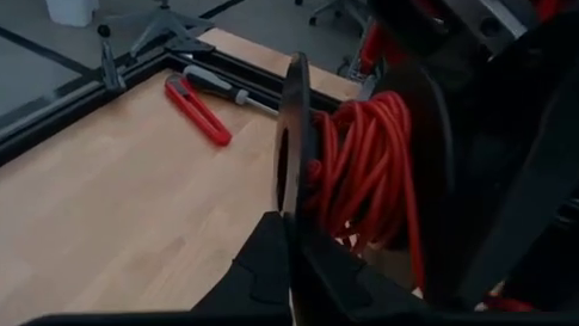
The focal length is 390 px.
Euclidean the point at 11,14–the point at 239,244 (inches) = 99.9
distance from the point at 11,190 to the point at 99,26 (inches) = 84.8
depth of the point at 84,265 (inches) = 12.7
the point at 358,40 distance to camera (inches) = 114.1
depth to the point at 531,66 (inches) = 4.5
camera range gap the point at 99,26 over the point at 239,244 (inches) = 70.3
real distance the point at 531,66 to the point at 84,265 (inches) = 13.5
